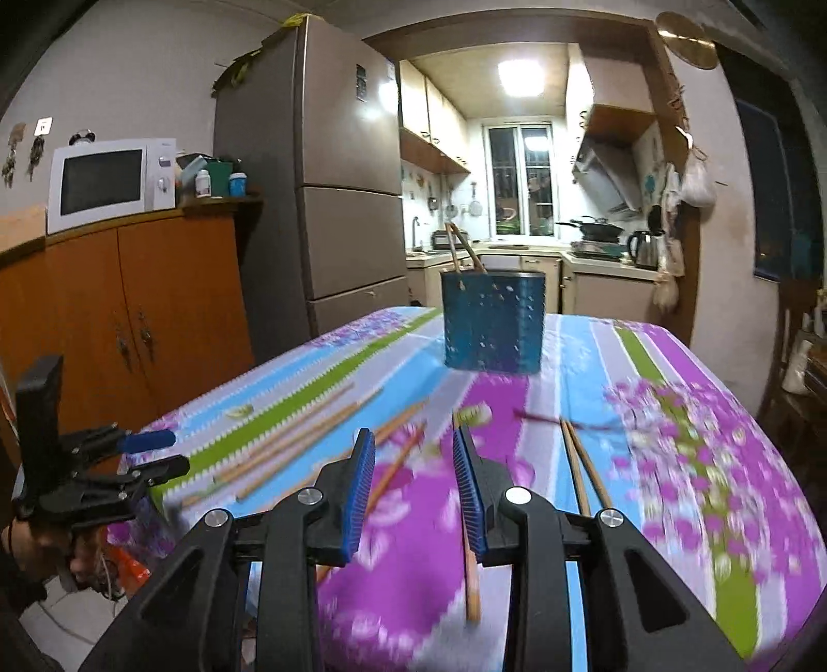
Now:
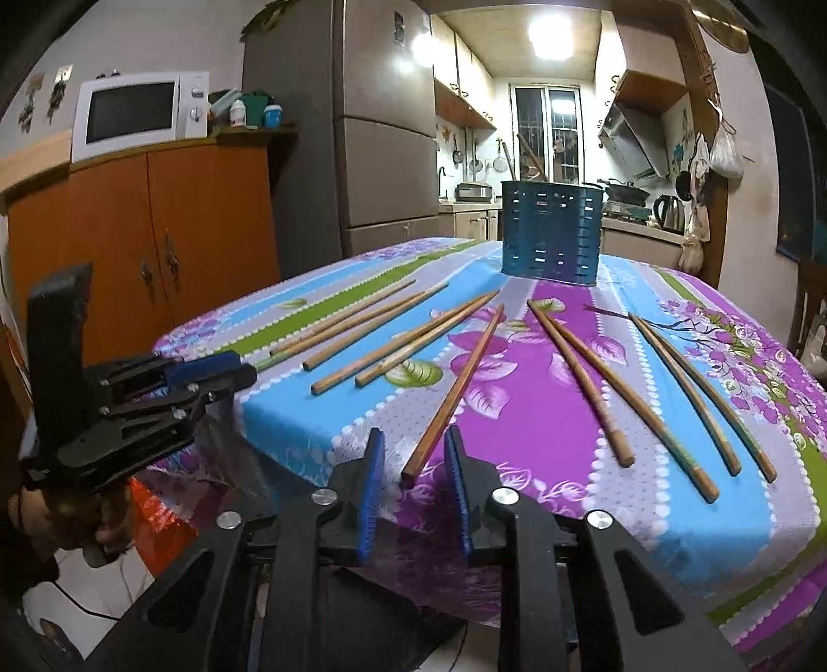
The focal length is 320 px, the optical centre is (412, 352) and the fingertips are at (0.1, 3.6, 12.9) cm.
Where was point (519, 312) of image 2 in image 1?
[438, 431]
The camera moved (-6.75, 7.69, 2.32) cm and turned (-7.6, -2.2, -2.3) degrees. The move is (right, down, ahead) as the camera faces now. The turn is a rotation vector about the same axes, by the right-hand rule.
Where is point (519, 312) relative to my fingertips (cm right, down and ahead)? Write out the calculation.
In image 1: (438, 431)
Lens distortion: small
Without the rotation = (438, 431) rotated by (7.6, 2.2, 2.3) degrees = (447, 389)
Disparity in y = 389 - 312 = 77 px
Pixels from centre = 389 - 352 = 37 px
Depth = (focal length * move down - pixels from centre * move ahead) / disparity = (320 * 7.69 - 37 * 2.32) / 77 = (2460.8 - 85.84) / 77 = 2374.96 / 77 = 30.8 cm
Right of the camera ≈ 10.8 cm
Down from the camera ≈ -3.9 cm
From the fingertips = (right, down, depth) - fingertips = (10.8, -3.9, 30.8) - (0.1, 3.6, 12.9) = (10.7, -7.5, 17.9) cm
Would the fingertips close on that exact spot? no
